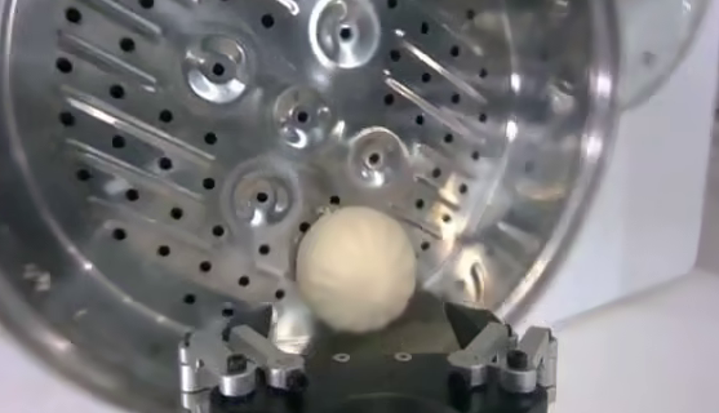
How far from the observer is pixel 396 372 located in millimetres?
152

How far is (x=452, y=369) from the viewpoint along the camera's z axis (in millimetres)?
151

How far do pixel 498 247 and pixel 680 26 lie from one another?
1.430 feet

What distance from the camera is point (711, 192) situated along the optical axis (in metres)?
0.908

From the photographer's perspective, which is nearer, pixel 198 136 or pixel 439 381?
pixel 439 381

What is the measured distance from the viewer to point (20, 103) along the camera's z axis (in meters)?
0.191

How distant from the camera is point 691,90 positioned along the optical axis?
1.777 ft

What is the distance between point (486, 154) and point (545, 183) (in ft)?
0.146

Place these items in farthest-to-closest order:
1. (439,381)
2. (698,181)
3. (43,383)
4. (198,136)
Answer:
1. (698,181)
2. (43,383)
3. (198,136)
4. (439,381)

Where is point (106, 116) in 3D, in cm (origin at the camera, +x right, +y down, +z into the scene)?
(-12.7, -4.5, 20.8)

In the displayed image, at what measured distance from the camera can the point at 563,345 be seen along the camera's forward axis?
1.786 ft

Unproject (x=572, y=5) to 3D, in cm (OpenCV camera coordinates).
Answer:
(10.9, -10.3, 22.4)

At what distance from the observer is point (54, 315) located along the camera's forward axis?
0.548 feet

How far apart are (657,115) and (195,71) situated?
54.7 centimetres

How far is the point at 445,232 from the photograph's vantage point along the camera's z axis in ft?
0.945

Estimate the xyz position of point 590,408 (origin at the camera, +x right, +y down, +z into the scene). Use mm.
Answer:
(247, 216, 455)

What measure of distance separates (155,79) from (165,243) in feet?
0.287

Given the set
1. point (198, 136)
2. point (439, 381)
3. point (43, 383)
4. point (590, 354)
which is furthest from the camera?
point (590, 354)

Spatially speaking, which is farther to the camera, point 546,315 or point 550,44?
point 546,315

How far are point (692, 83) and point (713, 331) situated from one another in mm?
309

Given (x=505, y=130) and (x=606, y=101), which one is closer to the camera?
(x=606, y=101)

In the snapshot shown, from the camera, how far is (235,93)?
228mm

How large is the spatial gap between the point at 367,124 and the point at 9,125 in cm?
18.0
